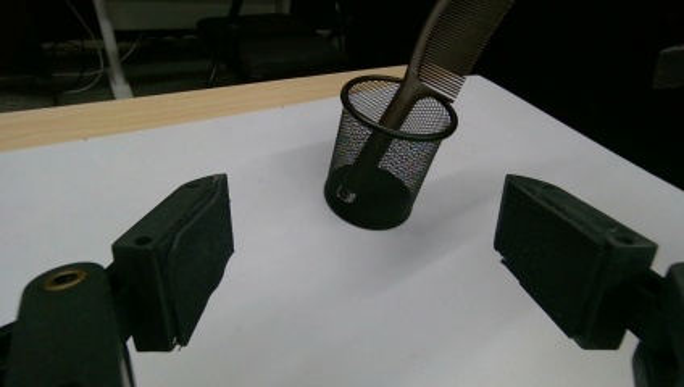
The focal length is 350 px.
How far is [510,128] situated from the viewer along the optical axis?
489 mm

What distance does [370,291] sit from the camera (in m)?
0.255

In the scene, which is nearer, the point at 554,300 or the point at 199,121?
the point at 554,300

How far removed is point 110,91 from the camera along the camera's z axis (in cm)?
147.4

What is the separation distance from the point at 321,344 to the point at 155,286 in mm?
172

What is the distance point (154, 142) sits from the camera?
32.7 centimetres

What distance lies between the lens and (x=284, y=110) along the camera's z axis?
1.356 ft

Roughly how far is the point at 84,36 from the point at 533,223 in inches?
79.38

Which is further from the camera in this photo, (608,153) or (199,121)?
(608,153)

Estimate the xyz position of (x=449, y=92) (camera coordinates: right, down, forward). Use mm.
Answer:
(85, -81, 278)

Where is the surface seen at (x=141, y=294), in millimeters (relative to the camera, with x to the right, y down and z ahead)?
(-40, 20, 69)

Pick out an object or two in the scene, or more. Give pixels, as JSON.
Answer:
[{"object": "mesh cup", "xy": [391, 153]}]

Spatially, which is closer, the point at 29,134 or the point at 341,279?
the point at 341,279

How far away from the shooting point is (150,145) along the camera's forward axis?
324 mm

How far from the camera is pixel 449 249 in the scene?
0.984ft

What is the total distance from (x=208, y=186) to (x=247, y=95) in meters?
0.401

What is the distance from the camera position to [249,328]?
21.9 centimetres

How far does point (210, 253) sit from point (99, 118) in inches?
14.73
